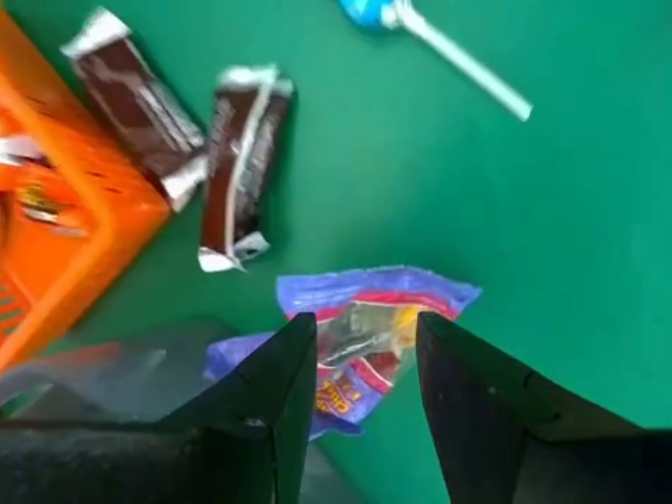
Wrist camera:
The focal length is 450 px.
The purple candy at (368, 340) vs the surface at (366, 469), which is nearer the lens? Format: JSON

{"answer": "purple candy at (368, 340)"}

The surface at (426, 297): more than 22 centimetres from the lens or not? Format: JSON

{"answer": false}

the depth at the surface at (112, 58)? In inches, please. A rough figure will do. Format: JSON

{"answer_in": 7}

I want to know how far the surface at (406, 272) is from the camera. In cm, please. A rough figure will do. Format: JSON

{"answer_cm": 15}

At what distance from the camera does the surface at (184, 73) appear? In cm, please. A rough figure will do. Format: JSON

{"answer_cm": 18}

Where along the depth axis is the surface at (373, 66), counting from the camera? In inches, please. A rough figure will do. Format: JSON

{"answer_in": 6}

